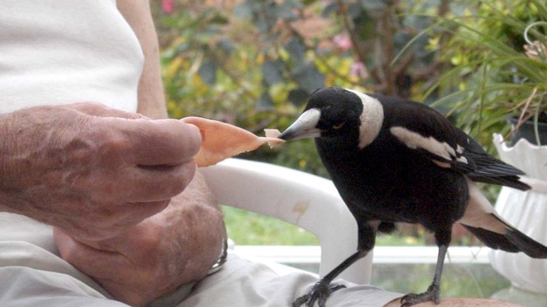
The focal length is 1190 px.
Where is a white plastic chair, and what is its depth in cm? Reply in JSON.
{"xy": [294, 207], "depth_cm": 166.5}
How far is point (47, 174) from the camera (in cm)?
125.4
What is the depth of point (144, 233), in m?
1.442
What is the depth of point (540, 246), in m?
1.643
